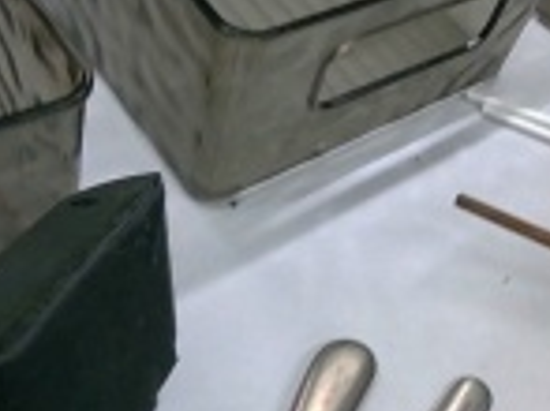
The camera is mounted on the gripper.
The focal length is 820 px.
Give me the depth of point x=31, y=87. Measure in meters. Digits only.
0.224

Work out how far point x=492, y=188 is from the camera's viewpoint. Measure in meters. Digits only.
0.296

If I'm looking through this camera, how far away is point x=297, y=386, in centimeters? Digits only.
23.9

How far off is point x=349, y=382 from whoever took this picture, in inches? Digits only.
9.4

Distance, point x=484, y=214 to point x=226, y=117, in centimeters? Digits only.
10.1

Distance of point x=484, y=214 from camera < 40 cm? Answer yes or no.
yes

